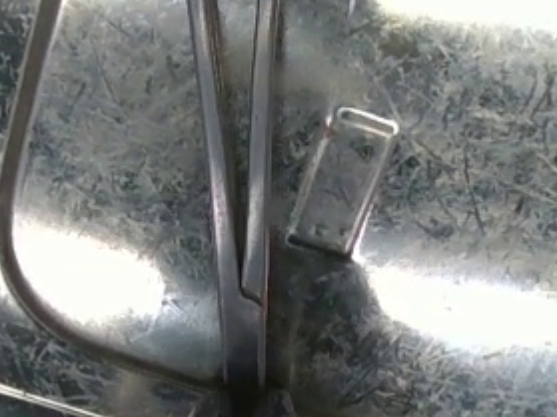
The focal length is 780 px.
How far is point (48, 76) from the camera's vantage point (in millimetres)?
132

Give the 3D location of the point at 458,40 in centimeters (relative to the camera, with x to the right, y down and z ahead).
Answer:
(3.0, -2.7, 13.0)

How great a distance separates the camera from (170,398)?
0.476 feet

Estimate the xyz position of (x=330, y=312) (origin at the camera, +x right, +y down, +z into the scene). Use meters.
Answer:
(0.009, 0.019, 0.141)

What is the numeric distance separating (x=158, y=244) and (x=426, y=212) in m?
0.047

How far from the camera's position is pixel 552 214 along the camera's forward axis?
0.447ft

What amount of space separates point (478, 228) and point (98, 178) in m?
0.067

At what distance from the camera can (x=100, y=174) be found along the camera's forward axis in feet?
0.445

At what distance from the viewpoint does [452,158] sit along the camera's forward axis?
0.440 ft

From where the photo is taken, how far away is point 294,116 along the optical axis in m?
0.133

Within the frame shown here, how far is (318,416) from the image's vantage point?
0.478 feet

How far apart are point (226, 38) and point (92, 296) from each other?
0.051 metres

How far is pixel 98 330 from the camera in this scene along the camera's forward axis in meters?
0.142
